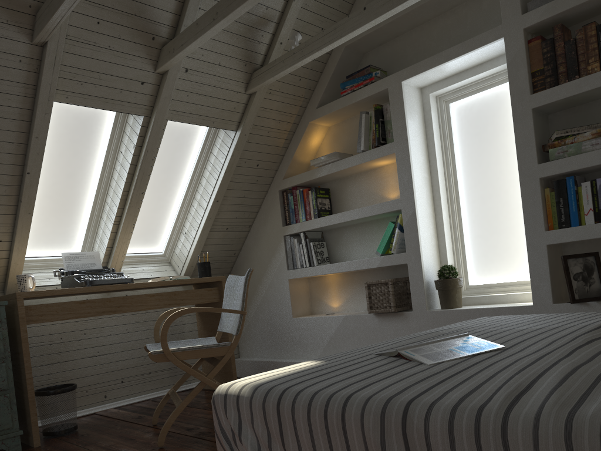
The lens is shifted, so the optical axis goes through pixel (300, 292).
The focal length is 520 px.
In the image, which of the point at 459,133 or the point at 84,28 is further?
the point at 459,133

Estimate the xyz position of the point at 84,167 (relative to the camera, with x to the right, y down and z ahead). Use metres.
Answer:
(-1.31, -0.76, 3.13)

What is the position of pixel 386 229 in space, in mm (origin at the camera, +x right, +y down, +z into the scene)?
(528, -385, 3167)

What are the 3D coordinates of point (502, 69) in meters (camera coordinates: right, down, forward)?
(1.10, -1.21, 2.80)

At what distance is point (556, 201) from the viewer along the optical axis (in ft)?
8.04

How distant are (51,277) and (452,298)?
8.22 feet

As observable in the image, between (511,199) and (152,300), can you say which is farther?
(152,300)

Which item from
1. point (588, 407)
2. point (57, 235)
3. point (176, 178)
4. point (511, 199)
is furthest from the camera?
point (176, 178)

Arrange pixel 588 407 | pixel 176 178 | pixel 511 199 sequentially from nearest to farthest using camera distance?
1. pixel 588 407
2. pixel 511 199
3. pixel 176 178

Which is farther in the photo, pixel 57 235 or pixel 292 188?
pixel 292 188

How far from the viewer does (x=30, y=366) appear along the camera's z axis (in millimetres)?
2667

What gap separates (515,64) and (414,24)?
816 millimetres

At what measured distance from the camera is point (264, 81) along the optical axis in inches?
118

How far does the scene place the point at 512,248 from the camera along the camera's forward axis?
2.95 metres

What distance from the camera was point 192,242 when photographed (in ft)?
12.3

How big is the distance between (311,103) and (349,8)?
0.60 m

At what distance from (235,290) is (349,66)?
1.69 m

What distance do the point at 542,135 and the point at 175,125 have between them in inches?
84.7

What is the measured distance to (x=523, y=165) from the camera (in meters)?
2.51

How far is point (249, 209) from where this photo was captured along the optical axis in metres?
3.87

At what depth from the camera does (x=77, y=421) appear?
10.4ft

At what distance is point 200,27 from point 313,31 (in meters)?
0.97

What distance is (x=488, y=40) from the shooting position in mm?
2582
